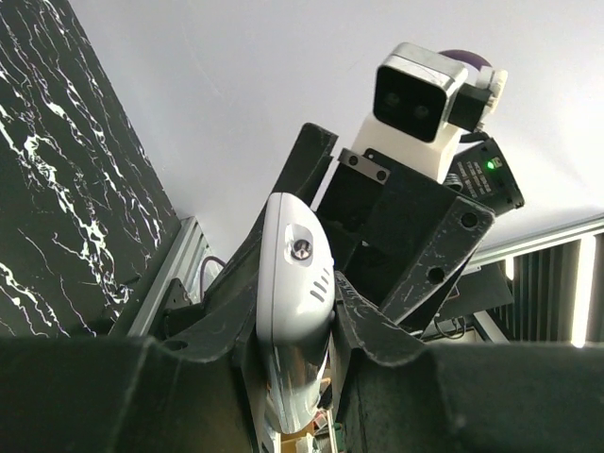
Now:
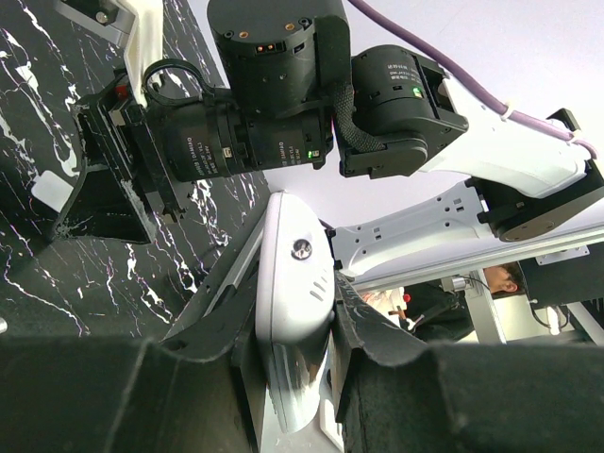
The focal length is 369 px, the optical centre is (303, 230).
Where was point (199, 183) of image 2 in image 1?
[91, 234]
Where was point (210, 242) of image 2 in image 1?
[107, 303]
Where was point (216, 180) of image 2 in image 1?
[113, 225]
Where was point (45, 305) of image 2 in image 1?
out of view
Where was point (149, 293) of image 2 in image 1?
hidden
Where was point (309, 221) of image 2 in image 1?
moved
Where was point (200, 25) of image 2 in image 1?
[90, 37]
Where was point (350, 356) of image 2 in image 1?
on the gripper
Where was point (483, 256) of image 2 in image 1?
hidden
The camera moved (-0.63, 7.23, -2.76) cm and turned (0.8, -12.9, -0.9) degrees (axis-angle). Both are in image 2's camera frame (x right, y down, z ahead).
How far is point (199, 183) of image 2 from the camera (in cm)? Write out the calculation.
Same point in image 1: (91, 234)
Lens distortion: small
Without the rotation = (91, 234) rotated by (-0.8, 12.9, 0.9) degrees = (190, 236)
Parallax in y = 236 - 183 = 53 px
Pixels from centre = 236 - 230 = 6 px
Depth = (focal length · move down - pixels from centre · move ahead) / parallax = (369 · 7.23 - 6 · (-2.76)) / 53 = (2667.87 - (-16.56)) / 53 = 2684.43 / 53 = 50.6 cm
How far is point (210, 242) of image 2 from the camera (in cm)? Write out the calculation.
Same point in image 1: (107, 303)
Lens distortion: small
Without the rotation = (107, 303) rotated by (-0.8, 12.9, 0.9) degrees = (202, 300)
Parallax in y = 300 - 242 = 58 px
Pixels from centre = 300 - 230 = 70 px
Depth = (focal length · move down - pixels from centre · move ahead) / parallax = (369 · 7.23 - 70 · (-2.76)) / 58 = (2667.87 - (-193.2)) / 58 = 2861.07 / 58 = 49.3 cm
